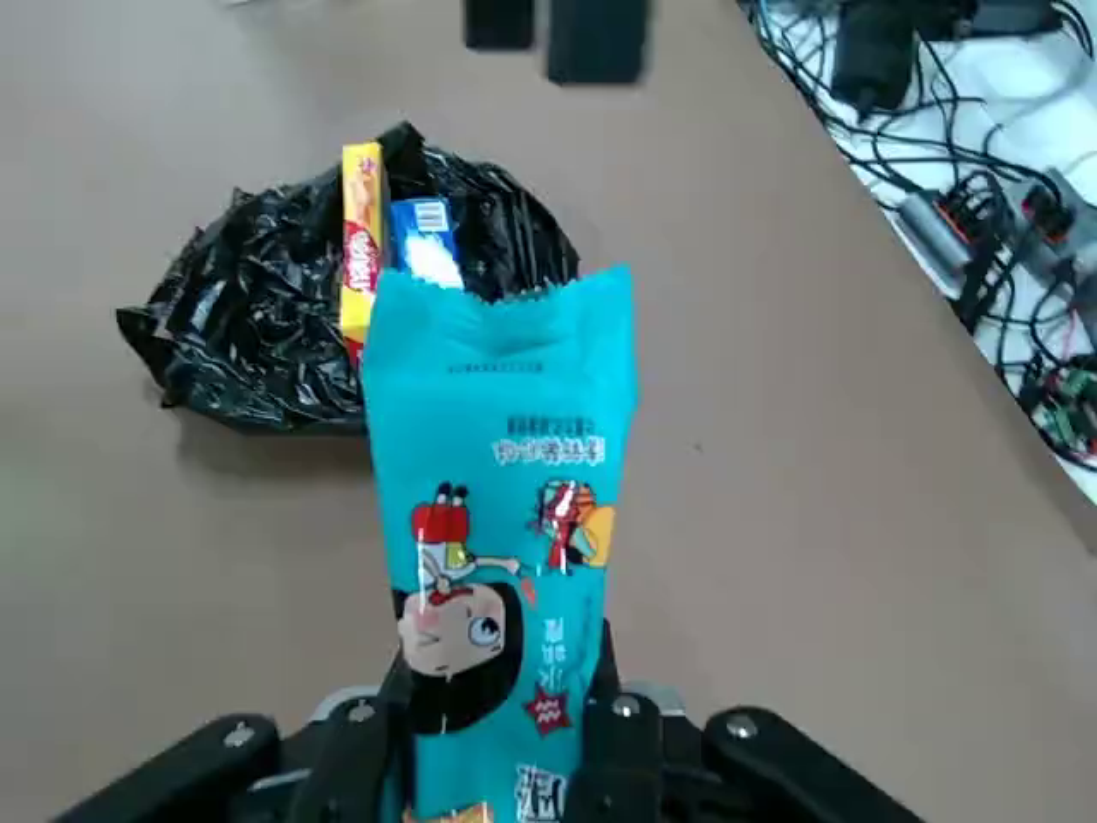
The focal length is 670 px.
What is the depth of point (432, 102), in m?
0.759
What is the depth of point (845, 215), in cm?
70.2
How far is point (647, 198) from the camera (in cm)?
70.4
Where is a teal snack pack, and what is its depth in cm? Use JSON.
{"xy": [501, 403], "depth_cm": 11.4}
